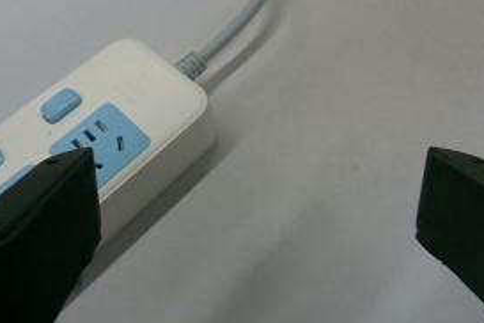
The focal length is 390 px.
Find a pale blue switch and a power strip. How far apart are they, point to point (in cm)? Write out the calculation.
Pale blue switch: at (62, 103), depth: about 17.9 cm
Power strip: at (124, 109), depth: about 17.6 cm
Gap across the image: about 3.0 cm
Depth gap = 17.9 - 17.6 = 0.3 cm
Total distance = sqrt(gap across the image^2 + depth gap^2) = sqrt(3.0^2 + 0.3^2) = 3.0 cm
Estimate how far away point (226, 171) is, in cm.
18.5
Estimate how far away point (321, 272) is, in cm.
15.4
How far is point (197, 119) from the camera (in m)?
0.169
